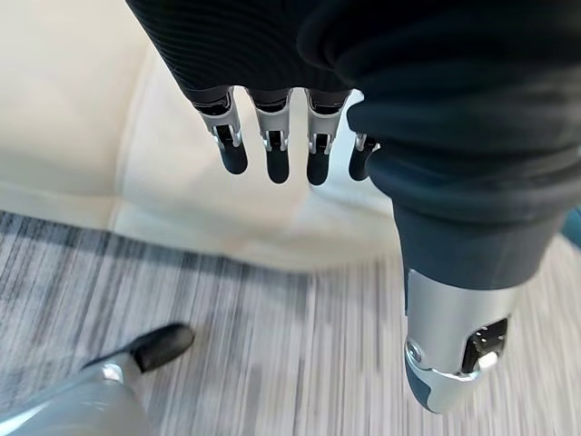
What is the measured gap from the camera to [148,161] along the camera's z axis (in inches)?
11.13

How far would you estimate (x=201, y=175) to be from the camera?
1.003ft

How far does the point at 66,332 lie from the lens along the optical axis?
496mm

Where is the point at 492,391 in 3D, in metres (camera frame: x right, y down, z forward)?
(0.776, 0.631, 1.126)

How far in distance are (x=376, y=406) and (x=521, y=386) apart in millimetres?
826

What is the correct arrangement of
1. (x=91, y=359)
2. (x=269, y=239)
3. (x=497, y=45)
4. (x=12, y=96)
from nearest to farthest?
(x=497, y=45) → (x=12, y=96) → (x=269, y=239) → (x=91, y=359)

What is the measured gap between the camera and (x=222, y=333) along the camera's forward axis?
63.4cm

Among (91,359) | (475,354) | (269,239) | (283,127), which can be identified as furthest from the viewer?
(91,359)

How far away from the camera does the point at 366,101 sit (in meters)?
0.06

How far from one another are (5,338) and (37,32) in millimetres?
479

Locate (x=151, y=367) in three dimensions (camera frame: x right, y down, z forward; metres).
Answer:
(-0.257, 0.235, 0.498)

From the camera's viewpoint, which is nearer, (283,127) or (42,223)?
(283,127)

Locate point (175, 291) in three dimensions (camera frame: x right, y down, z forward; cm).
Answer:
(-25.9, 12.2, 60.3)

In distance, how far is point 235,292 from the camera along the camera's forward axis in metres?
0.67

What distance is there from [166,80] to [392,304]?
2.957 ft

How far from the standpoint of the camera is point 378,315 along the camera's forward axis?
2.973ft

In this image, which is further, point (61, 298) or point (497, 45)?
point (61, 298)

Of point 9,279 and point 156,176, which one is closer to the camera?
point 156,176

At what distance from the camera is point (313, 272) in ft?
2.65

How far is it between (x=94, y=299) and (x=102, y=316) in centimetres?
3.5

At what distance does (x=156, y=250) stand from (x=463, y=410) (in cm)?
117.2

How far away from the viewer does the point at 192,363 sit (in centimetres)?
58.8

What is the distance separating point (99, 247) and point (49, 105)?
38.4 centimetres
